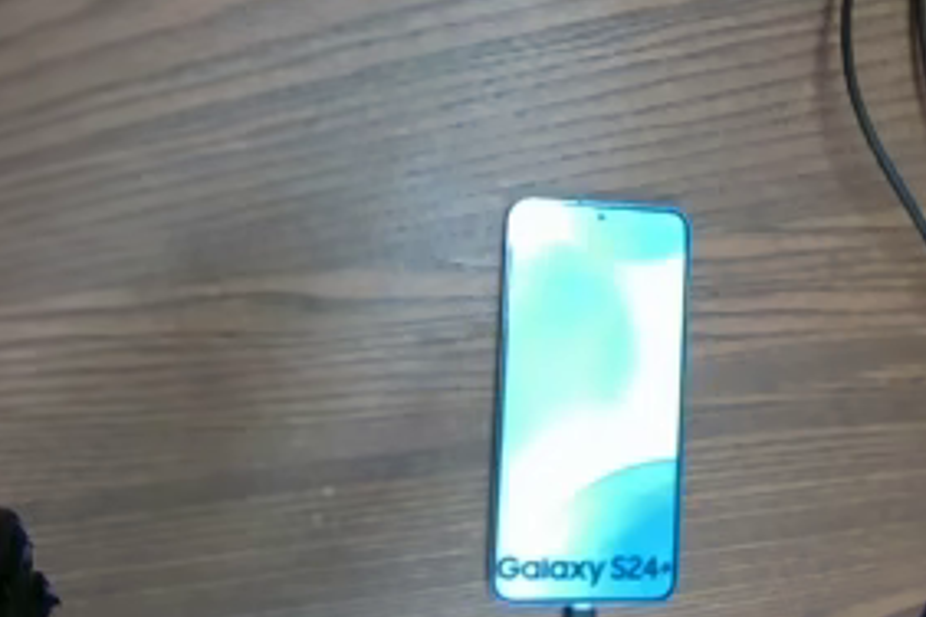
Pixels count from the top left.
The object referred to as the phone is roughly 0.157 meters long.
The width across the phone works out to 0.075 meters.
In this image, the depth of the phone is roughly 0.432 meters.
